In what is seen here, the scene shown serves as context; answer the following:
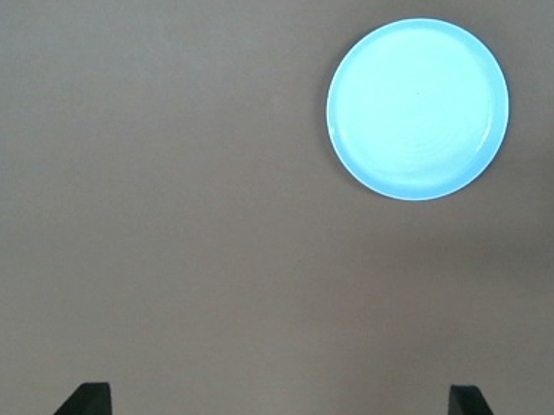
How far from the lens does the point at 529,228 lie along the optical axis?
1.976ft

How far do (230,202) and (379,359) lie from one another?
0.250 meters

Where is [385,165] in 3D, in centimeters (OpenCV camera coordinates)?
(11.5, -4.5, 60.1)

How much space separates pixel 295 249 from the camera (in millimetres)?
640

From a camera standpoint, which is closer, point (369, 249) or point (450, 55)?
point (450, 55)

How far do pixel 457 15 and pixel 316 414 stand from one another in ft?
1.565

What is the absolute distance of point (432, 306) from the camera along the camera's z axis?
2.082 ft

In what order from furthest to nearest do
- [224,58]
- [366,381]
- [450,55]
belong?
[366,381] → [224,58] → [450,55]

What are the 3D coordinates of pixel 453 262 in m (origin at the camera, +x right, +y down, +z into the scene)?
(0.195, 0.061, 0.621)

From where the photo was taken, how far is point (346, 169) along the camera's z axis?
614 mm

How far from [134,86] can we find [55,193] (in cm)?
15.5

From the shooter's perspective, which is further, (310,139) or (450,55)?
(310,139)

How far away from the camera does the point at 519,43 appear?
56.4cm

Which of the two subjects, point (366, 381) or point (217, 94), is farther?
point (366, 381)

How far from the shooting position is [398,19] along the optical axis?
575 mm

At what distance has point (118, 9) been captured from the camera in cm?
60.8

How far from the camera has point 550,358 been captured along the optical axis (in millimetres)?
630

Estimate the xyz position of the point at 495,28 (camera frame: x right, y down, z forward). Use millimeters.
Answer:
(223, -182, 564)

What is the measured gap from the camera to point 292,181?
0.624 m

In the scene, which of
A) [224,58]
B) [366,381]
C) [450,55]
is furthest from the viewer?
[366,381]

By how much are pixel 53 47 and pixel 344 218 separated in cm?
36.3

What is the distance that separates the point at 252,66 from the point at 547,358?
0.463 m

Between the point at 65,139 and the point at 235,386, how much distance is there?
344 millimetres
